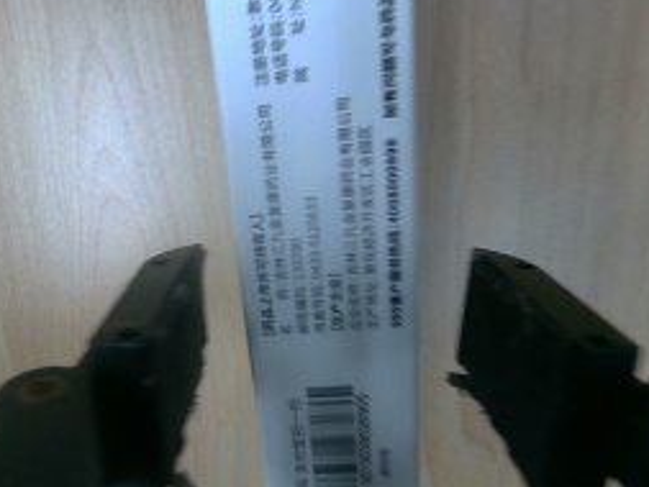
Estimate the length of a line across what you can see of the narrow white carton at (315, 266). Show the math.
Actual size ≈ 2.8 cm
Opposite edges: (240, 268), (417, 264)
Size in the image = sqrt((417 - 240)^2 + (268 - 264)^2) = 177 px
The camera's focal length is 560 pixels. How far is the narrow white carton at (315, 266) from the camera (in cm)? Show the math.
Distance from the camera = focal length * actual size / size in the image = 560 * 2.8 / 177 = 8.9 cm
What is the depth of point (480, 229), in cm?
18.2
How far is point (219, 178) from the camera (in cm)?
17.8
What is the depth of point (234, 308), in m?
0.193
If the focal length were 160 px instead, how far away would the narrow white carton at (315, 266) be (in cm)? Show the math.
Distance from the camera = focal length * actual size / size in the image = 160 * 2.8 / 177 = 2.5 cm
